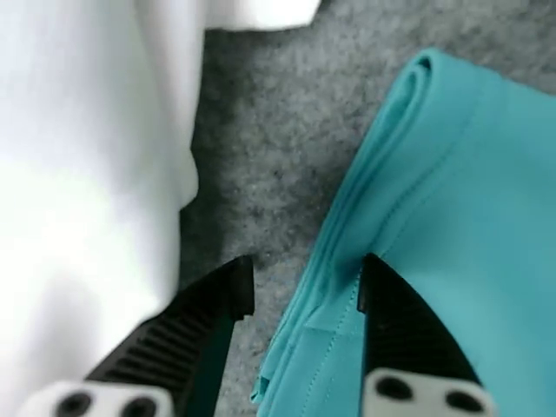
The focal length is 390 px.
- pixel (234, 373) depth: 15.6 cm.
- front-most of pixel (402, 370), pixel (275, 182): Pixel (402, 370).
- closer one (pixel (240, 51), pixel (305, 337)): Pixel (240, 51).
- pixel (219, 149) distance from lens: 10.9 cm.
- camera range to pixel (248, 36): 9.5 cm.
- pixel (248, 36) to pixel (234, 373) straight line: 12.3 cm.
